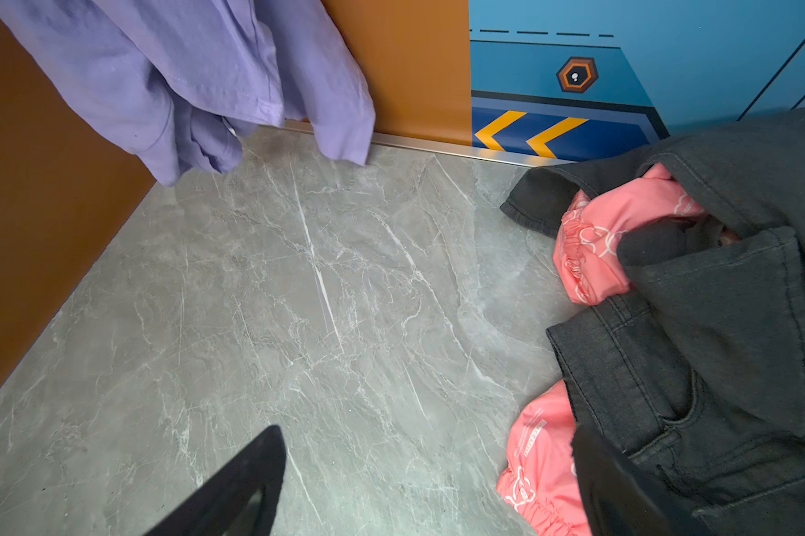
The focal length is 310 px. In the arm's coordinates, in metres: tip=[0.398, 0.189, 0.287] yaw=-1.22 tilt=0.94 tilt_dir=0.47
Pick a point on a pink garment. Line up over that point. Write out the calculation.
Pink garment: pixel (597, 246)
Spot straight below the gripper: (467, 432)
Offset right in the picture ≈ 0.148 m
Offset up in the picture ≈ 0.160 m
Picture right, in the arm's axes = (cos(yaw), sin(yaw)) = (cos(-1.22), sin(-1.22)) = (0.344, -0.939)
Picture up, in the arm's axes = (-sin(yaw), cos(yaw)) = (0.939, 0.344)
Move = offset right × picture right + offset up × picture up = 0.148 × (0.344, -0.939) + 0.160 × (0.939, 0.344) = (0.201, -0.084) m
Target = tip + move = (0.398, 0.189) + (0.201, -0.084) = (0.599, 0.105) m
Distance to move = √(0.201² + (-0.084)²) = 0.218 m
Lined up already (within 0.02 m)? 0.218 ≥ 0.02, so no
